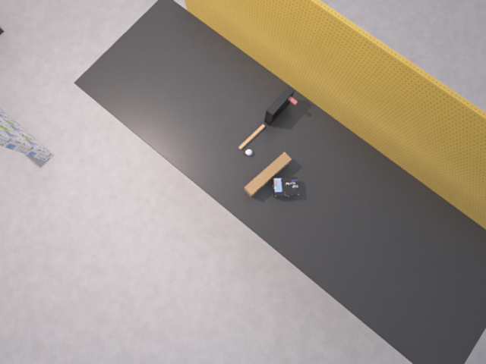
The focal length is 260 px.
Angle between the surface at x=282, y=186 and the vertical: 90°
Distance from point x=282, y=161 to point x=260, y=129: 18.9cm
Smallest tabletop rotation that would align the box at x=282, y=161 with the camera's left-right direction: 42°
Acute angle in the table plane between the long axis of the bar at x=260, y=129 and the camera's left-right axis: 44°
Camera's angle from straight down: 10°
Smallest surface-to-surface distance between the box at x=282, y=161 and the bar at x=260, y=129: 14.2cm
